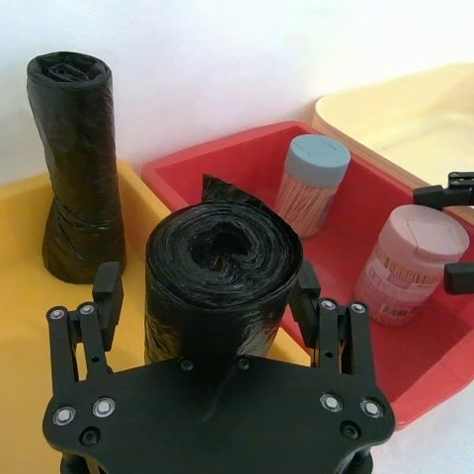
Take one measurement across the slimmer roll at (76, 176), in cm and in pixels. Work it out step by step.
Real size ≈ 16.1 cm
Edges: (67, 53), (85, 283)
Size in the image = √((85 - 67)² + (283 - 53)²) = 231 px
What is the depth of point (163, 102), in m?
0.310
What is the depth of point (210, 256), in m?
0.135
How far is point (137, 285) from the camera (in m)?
0.304
